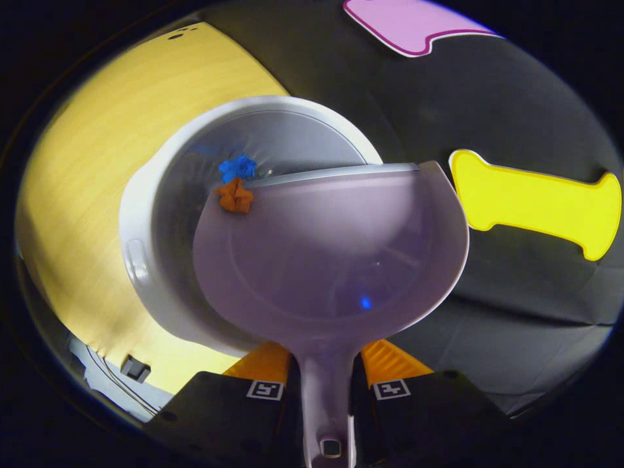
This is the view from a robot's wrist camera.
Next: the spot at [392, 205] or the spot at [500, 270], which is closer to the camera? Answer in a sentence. Comparing the spot at [392, 205] with the spot at [500, 270], the nearer to the camera is the spot at [392, 205].
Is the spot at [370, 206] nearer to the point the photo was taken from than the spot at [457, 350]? Yes.
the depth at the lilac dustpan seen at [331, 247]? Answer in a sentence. Looking through the camera, the lilac dustpan seen at [331, 247] is about 170 millimetres away.
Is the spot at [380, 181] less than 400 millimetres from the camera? Yes.
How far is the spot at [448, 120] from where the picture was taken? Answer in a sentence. The distance between the lens and the spot at [448, 120] is 179 millimetres.
